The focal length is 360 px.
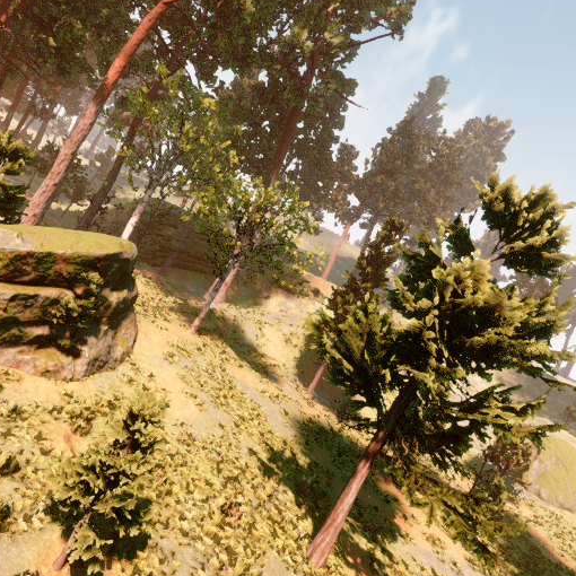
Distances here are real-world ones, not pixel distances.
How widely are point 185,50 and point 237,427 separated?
111 ft

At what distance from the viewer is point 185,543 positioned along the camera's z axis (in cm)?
958

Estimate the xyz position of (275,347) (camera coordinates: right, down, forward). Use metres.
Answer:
(-1.25, 5.29, 33.56)

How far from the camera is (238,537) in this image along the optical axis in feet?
34.6

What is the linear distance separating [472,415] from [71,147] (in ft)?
90.7

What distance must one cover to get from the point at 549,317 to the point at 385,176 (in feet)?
183

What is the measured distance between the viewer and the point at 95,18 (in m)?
22.2

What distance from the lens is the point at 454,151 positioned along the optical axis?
6418 cm

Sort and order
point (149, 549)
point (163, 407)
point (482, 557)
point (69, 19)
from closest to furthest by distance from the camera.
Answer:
point (163, 407) → point (149, 549) → point (482, 557) → point (69, 19)

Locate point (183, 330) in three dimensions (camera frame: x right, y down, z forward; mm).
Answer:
(-5912, 2313, 20421)

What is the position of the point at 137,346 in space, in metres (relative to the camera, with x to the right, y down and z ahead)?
(-6.77, 2.55, 16.23)

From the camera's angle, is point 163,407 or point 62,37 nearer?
point 163,407

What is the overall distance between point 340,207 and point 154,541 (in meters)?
55.1

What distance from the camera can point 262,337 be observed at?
3345 cm

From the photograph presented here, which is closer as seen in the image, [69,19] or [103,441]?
[103,441]

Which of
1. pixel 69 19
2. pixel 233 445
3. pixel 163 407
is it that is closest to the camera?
pixel 163 407

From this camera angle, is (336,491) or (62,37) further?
(62,37)

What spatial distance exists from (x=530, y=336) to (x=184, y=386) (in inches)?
502

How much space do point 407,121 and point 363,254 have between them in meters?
39.2

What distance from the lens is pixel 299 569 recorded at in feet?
35.5

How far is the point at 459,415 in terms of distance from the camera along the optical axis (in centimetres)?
1059

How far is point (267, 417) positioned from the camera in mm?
18225

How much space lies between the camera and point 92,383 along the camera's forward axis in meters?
13.2
